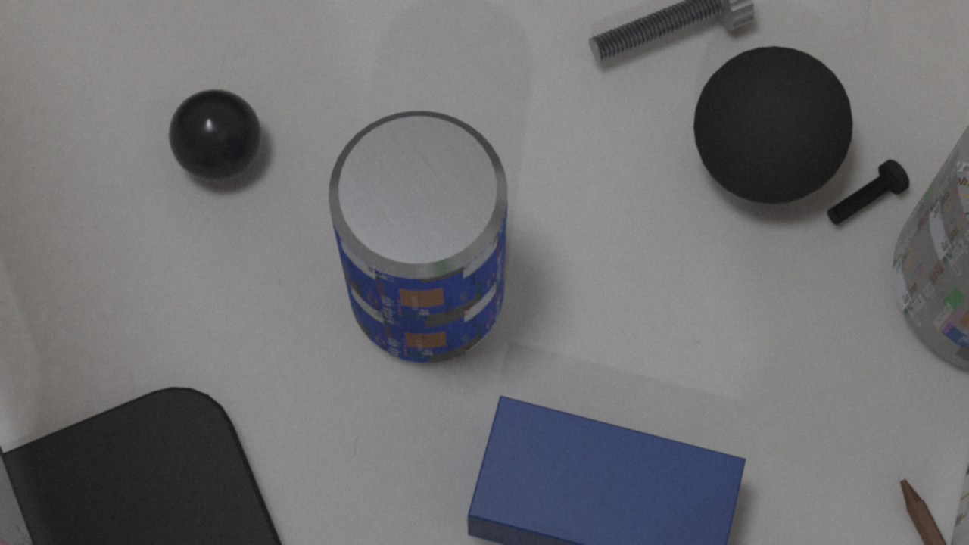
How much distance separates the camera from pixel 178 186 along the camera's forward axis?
788mm

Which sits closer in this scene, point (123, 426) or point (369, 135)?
point (369, 135)

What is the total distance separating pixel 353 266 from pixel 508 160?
5.58 inches

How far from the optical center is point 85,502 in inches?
28.85

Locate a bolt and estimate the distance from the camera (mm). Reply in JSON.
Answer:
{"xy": [671, 23], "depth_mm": 793}

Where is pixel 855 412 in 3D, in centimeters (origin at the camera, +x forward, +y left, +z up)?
(75.6, -15.6, -5.9)

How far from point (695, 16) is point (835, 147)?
98 millimetres

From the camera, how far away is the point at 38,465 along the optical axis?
29.04 inches

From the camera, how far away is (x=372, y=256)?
65.0 cm

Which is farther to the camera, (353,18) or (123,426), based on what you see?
(353,18)

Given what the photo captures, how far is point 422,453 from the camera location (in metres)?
0.750

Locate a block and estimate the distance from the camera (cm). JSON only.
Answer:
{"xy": [597, 484], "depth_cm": 70.3}

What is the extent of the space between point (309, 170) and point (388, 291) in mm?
136

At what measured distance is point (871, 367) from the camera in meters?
0.762

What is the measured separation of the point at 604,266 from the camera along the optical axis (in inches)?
30.58

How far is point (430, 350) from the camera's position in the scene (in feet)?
2.428

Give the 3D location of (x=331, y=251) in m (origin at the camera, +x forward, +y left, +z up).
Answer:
(0.778, 0.066, 0.009)

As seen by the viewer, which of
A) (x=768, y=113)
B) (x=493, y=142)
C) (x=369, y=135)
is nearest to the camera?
(x=369, y=135)

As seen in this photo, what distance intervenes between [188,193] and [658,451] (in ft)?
0.781
